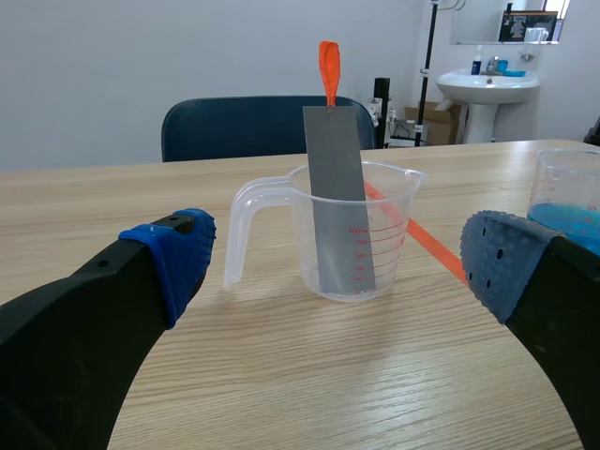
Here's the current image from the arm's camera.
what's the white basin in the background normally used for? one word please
washing
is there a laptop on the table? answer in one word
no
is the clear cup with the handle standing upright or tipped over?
standing upright
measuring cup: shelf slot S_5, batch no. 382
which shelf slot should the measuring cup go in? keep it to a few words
slot S_5
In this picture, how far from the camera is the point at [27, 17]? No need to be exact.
77 centimeters.
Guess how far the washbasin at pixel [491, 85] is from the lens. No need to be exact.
204 centimeters.
